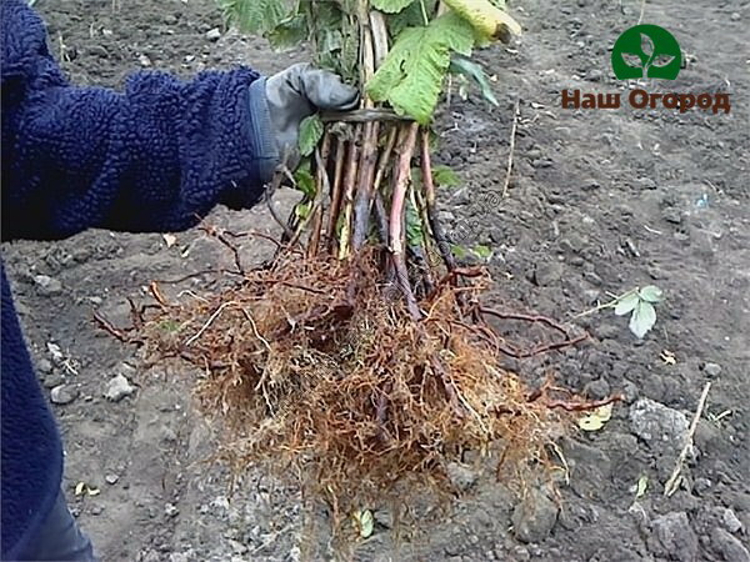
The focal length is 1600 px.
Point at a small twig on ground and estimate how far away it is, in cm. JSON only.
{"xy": [688, 445], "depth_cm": 180.4}
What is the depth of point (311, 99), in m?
1.530
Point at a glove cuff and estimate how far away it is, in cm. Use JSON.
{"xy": [263, 131], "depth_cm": 151.9}
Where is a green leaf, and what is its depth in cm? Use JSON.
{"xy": [420, 66], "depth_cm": 147.2}
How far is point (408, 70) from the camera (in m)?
1.472
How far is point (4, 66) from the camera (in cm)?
141.1
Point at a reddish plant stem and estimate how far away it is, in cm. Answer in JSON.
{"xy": [399, 217], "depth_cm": 154.7}
